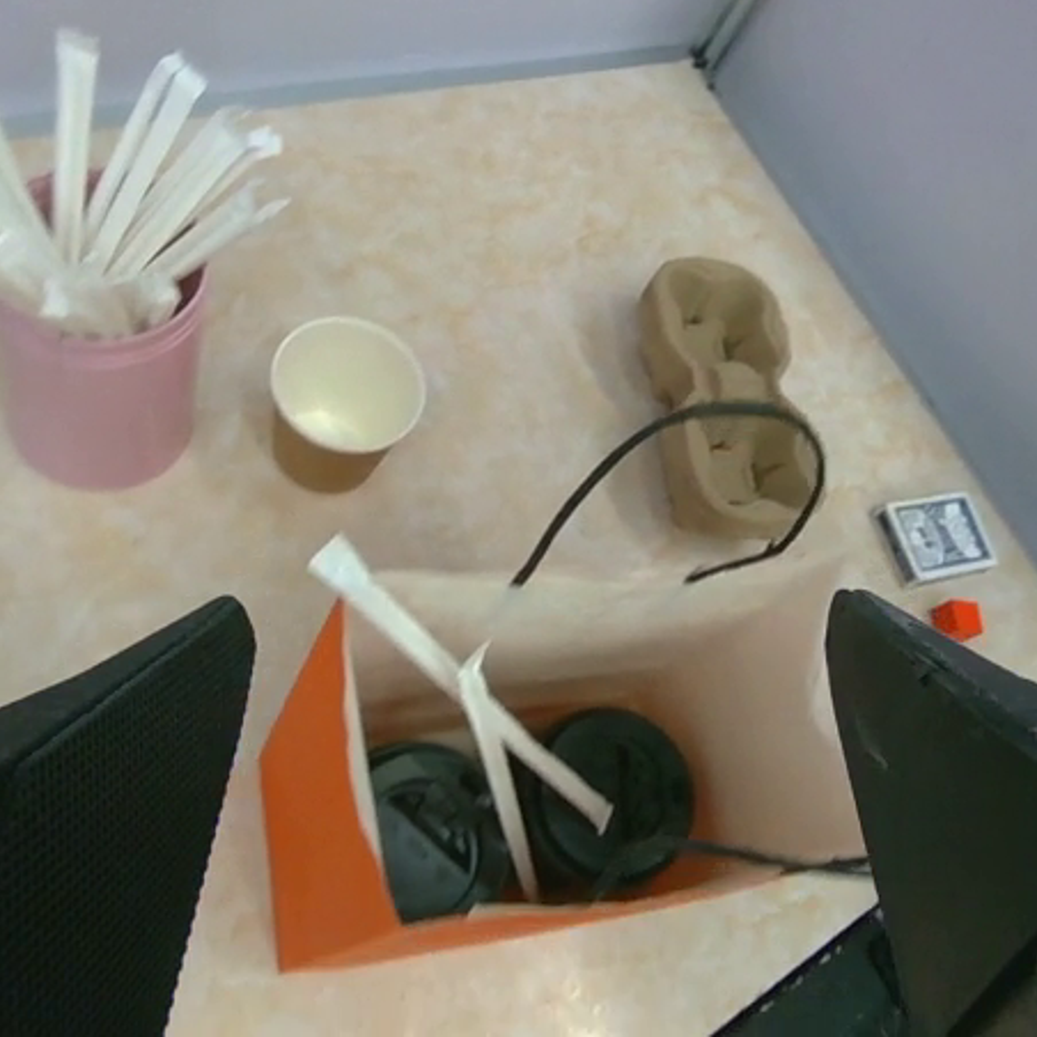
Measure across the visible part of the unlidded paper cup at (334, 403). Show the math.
Actual size ≈ 8.9 cm
Opposite edges: (276, 407), (424, 397)
Size in the image = √((424 − 276)² + (407 − 397)²) = 148 px
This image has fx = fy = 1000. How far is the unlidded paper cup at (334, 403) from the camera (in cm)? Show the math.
Depth = focal length × actual size / size in the image = 1000 × 8.9 / 148 = 60.1 cm
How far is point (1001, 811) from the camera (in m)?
0.093
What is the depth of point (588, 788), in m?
0.462
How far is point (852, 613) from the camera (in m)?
0.138
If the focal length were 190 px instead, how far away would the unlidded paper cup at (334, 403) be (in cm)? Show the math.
Depth = focal length × actual size / size in the image = 190 × 8.9 / 148 = 11.4 cm
